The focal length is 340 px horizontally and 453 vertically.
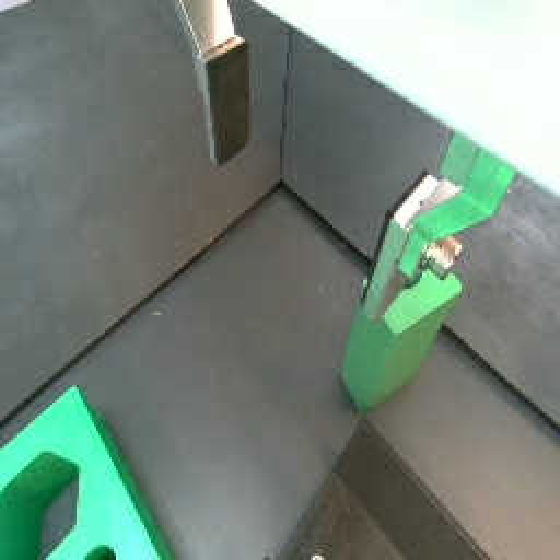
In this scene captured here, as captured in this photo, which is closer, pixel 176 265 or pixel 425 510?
pixel 425 510

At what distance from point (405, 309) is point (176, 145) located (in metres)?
0.248

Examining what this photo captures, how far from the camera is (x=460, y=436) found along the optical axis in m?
0.279

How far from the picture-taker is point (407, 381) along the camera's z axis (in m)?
0.302

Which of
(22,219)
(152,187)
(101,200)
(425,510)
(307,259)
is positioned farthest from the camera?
(307,259)

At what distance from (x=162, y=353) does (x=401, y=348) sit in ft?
0.676

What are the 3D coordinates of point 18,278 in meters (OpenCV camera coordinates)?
(-0.209, -0.002, 0.278)

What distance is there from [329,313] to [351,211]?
0.090 meters

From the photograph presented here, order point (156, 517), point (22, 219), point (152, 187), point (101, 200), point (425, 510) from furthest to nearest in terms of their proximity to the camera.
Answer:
point (152, 187) > point (101, 200) > point (22, 219) > point (156, 517) > point (425, 510)

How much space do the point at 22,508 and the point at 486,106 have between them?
0.987 ft

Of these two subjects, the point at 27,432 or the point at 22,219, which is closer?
the point at 27,432

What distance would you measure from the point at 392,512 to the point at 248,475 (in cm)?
10.7

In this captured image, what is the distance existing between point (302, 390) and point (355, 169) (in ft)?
0.602

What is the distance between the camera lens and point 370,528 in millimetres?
243

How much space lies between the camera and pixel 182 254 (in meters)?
0.351

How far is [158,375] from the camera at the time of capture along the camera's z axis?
0.304 metres

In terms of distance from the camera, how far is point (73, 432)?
0.230 metres

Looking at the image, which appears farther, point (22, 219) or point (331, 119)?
point (331, 119)

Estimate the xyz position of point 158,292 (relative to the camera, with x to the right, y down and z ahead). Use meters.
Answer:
(-0.116, 0.007, 0.345)

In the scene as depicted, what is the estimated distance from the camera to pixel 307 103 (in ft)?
1.287

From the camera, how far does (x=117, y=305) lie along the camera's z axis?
0.320 m

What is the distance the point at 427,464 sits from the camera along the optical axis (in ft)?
0.883

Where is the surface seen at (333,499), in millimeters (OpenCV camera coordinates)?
(44, 120, 252)
